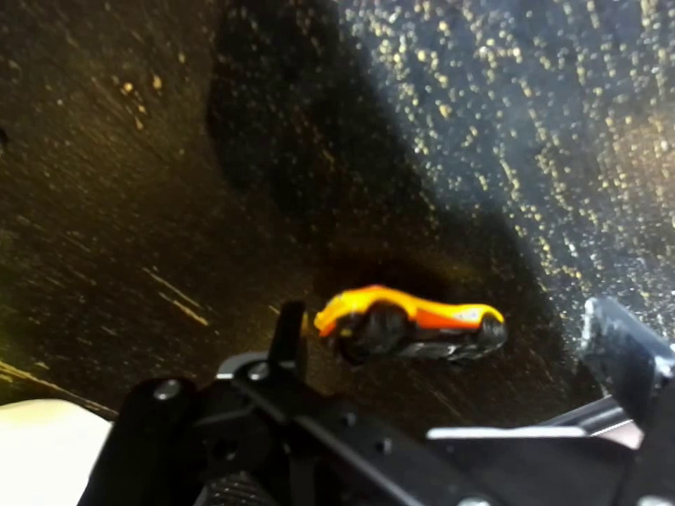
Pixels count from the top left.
Q1. Need depth of the orange toy car near [421, 317] from the camera.
A) 8 centimetres
B) 17 centimetres
A1. B) 17 centimetres

Q2. Please compare the bench near [109, 190] and point [554, 439] and say which is nearer to the camera.
A) the bench near [109, 190]
B) point [554, 439]
A2. B) point [554, 439]

Q3. In three-dimensional space, how far apart are the orange toy car near [421, 317] and point [554, 439]?
A) 13 centimetres
B) 3 centimetres
C) 8 centimetres
D) 5 centimetres
A3. C) 8 centimetres

Q4. how far point [590, 131] from the bench near [109, 190]
A) 8 centimetres
B) 14 centimetres
A4. B) 14 centimetres

Q5. Based on this photo, what's the distance between point [641, 296] and point [336, 176]?
A) 38 centimetres
B) 62 centimetres
C) 23 centimetres
D) 14 centimetres
A5. D) 14 centimetres

Q6. From the camera, how far is point [654, 59]?
A) 36 centimetres
B) 22 centimetres
C) 13 centimetres
A6. C) 13 centimetres

Q7. In terms of depth, which comes first from the camera: point [642, 460] or point [590, 131]?
A) point [642, 460]
B) point [590, 131]
A7. A) point [642, 460]

